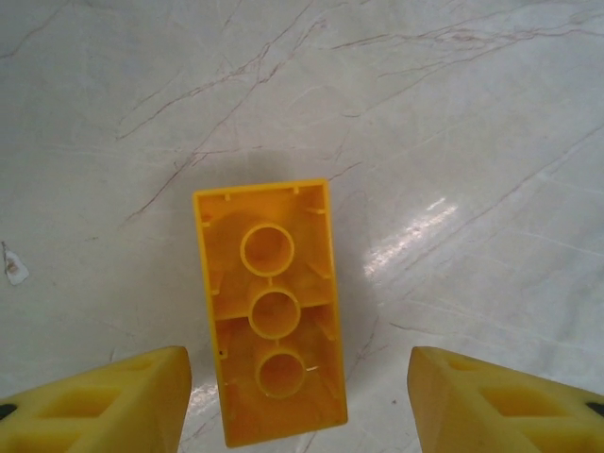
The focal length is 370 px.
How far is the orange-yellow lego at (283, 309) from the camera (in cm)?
9.2
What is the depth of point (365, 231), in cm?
11.6
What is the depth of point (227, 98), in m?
0.103
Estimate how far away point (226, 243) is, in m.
0.095
